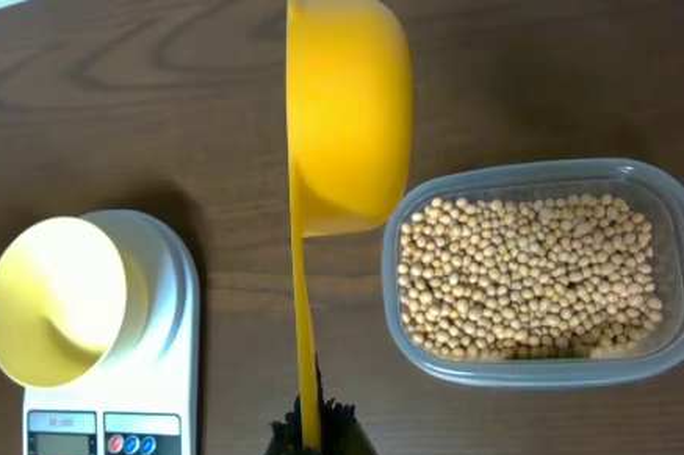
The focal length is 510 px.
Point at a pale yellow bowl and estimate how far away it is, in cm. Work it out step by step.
Pixel: (55, 299)
Edge pixels: (56, 218), (56, 386)
Size in pixels = 386 − 218 = 168 px
Physical size ≈ 11.7 cm
Depth = focal length × physical size ÷ size in pixels = 510 × 11.7 ÷ 168 = 35.5 cm
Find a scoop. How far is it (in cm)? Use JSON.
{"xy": [348, 49], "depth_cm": 11.3}
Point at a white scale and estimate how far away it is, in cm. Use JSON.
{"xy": [108, 424], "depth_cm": 38.8}
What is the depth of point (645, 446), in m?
0.30
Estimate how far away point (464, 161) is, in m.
0.37
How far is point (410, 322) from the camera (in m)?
0.29
